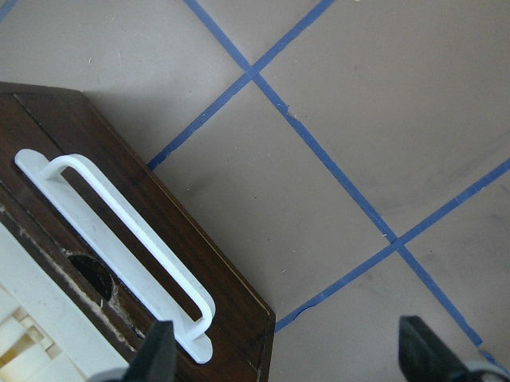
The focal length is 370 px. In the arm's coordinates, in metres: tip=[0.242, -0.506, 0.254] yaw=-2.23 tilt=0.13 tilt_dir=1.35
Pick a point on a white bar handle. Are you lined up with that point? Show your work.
White bar handle: pixel (41, 171)
Where the gripper would land: (296, 207)
Error right in the picture ≈ -0.176 m
Error up in the picture ≈ 0.060 m
Picture right, in the arm's axes = (cos(yaw), sin(yaw)) = (cos(-2.23), sin(-2.23)) = (-0.612, -0.790)
Picture up, in the arm's axes = (-sin(yaw), cos(yaw)) = (0.790, -0.612)
Move = error right × picture right + error up × picture up = -0.176 × (-0.612, -0.790) + 0.060 × (0.790, -0.612) = (0.155, 0.102) m
Goal = tip + move = (0.242, -0.506) + (0.155, 0.102) = (0.397, -0.404) m
Length of the move = √(0.155² + 0.102²) = 0.186 m
Lined up (within 0.02 m)? 0.186 ≥ 0.02, so no
